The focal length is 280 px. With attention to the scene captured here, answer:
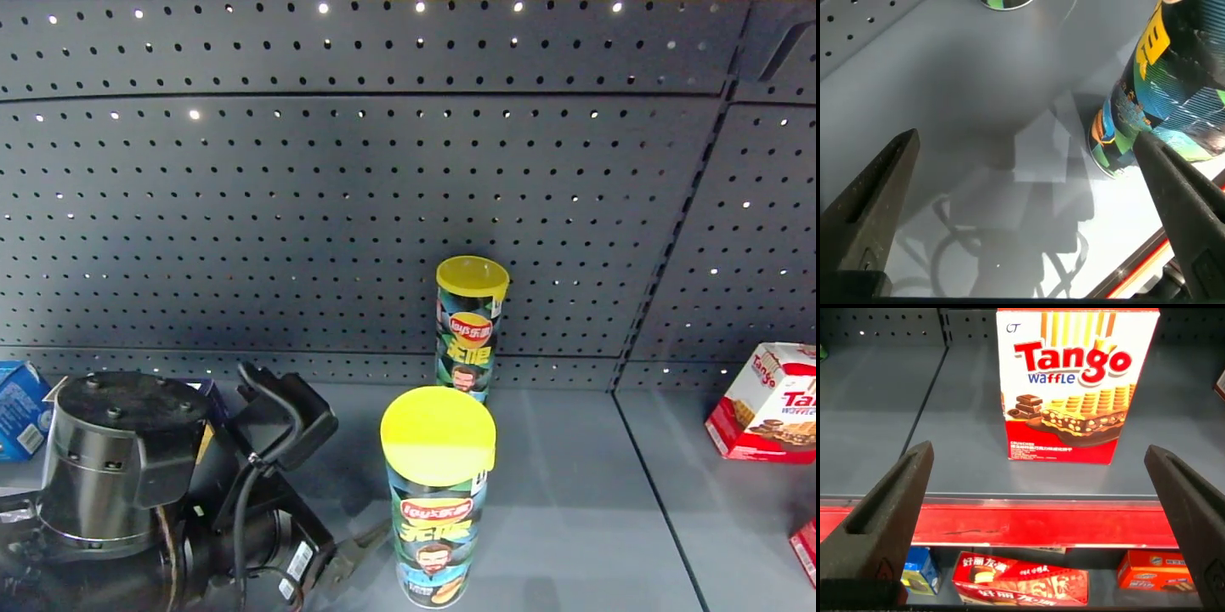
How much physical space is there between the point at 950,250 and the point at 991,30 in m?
0.183

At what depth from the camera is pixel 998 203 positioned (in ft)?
0.669

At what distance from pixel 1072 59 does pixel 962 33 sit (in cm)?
9.6

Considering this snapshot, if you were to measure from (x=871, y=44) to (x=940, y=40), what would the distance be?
0.064 metres

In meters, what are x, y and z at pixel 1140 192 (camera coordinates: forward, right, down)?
(0.202, 0.084, 0.029)

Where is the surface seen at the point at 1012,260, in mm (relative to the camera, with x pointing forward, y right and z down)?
(194, -7, 77)

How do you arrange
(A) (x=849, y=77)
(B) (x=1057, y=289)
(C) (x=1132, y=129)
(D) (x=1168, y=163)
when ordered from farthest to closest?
(A) (x=849, y=77)
(B) (x=1057, y=289)
(C) (x=1132, y=129)
(D) (x=1168, y=163)

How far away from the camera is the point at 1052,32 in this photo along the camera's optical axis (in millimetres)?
233

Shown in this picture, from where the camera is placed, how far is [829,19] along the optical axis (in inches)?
8.58

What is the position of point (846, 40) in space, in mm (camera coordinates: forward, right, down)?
(232, -154, -97)

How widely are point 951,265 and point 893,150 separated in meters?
0.122

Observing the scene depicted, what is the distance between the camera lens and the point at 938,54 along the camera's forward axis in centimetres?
23.4

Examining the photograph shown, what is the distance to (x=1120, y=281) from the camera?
0.189m

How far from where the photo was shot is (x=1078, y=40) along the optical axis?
9.07 inches

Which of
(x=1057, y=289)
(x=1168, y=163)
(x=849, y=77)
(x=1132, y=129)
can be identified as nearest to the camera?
(x=1168, y=163)

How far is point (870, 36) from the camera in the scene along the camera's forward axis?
244 millimetres

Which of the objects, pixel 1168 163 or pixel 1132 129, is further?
pixel 1132 129

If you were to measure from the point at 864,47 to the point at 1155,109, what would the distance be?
0.244 m

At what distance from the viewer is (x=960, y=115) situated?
8.69 inches

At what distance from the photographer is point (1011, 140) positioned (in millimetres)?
214

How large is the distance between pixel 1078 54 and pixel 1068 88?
0.031 m

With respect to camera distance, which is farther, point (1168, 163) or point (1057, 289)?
point (1057, 289)

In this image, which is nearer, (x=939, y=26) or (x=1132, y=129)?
(x=1132, y=129)
